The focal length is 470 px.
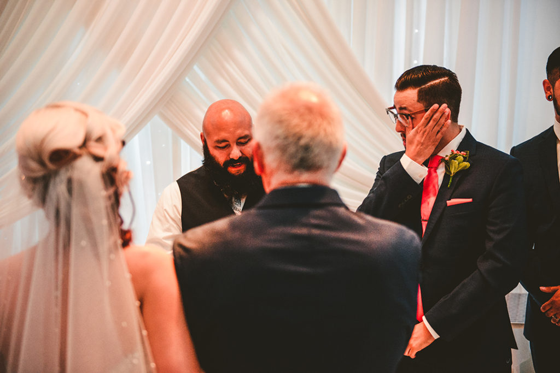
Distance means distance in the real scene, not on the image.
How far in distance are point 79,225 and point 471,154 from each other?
1582 mm

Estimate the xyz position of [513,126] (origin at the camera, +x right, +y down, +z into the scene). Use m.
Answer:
(1.64, -0.42, 3.29)

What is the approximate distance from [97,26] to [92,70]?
28 centimetres

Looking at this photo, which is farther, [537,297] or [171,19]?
[171,19]

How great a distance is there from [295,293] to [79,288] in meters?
0.53

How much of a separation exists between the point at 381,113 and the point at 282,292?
91.8 inches

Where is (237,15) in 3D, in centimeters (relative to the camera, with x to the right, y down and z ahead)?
(-29, -115, 316)

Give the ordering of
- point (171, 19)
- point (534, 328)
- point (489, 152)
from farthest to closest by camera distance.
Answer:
point (171, 19) > point (534, 328) > point (489, 152)

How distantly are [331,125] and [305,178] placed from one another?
0.15 meters

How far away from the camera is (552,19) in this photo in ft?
10.6

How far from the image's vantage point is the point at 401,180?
1973 mm

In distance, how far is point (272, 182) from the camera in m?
1.20

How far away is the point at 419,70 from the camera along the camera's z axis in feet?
6.93

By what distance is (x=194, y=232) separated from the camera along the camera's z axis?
120 cm

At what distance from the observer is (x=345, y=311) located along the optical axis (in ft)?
3.72

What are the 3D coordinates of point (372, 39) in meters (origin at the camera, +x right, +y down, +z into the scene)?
(0.65, -1.03, 3.29)

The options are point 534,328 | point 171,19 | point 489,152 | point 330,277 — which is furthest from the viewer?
point 171,19

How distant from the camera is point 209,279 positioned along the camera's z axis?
3.69 feet

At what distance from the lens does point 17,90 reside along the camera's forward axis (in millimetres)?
3117

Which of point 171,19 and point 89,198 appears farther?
point 171,19

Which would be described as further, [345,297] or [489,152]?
[489,152]

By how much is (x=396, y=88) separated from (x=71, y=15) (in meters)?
2.20

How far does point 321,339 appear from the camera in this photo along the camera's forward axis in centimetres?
113
